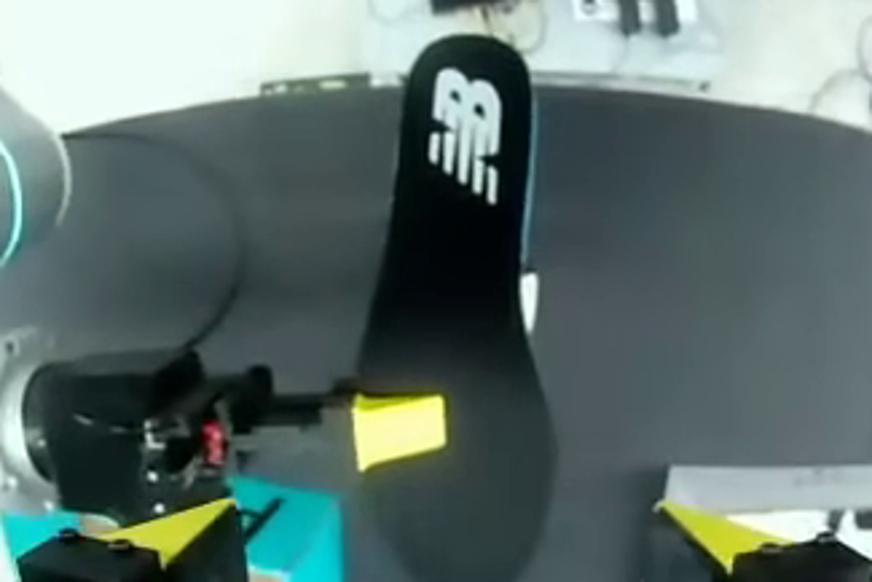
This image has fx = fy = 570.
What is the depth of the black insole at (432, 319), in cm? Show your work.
Physical size: about 6.3 cm
Opposite edges: (368, 322), (521, 315)
Size in the image = sqrt((521 - 368)^2 + (322 - 315)^2) = 153 px
Distance = focal length * physical size / size in the image = 570 * 6.3 / 153 = 23.5 cm
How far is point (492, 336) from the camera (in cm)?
23.1
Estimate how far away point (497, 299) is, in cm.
23.0
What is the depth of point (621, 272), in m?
0.516
